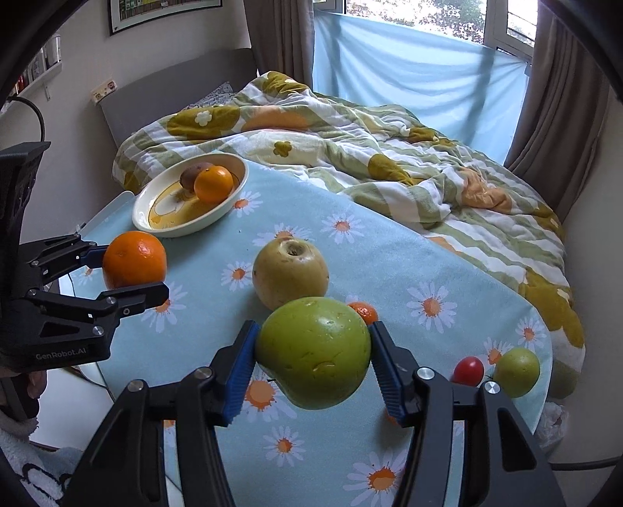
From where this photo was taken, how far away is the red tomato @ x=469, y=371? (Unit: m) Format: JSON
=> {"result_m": 0.167}
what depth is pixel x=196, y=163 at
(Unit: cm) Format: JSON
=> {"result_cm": 37.4}
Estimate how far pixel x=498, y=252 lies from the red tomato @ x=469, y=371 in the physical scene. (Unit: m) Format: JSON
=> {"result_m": 0.505}
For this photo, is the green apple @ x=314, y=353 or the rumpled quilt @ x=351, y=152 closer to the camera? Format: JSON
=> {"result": "green apple"}
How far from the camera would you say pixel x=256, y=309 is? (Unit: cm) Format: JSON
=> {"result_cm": 23.7}
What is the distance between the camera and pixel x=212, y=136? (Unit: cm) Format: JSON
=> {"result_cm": 82.8}
